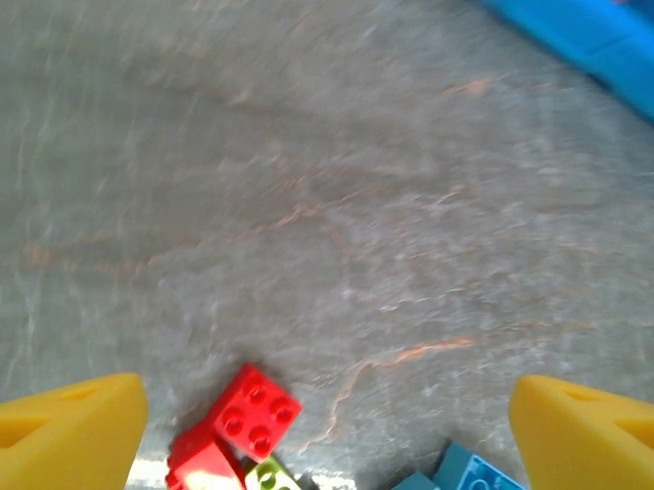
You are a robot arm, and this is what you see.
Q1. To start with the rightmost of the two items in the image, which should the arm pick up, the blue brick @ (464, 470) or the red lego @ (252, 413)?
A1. The blue brick.

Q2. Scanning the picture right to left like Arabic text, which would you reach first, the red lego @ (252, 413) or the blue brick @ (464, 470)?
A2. The blue brick.

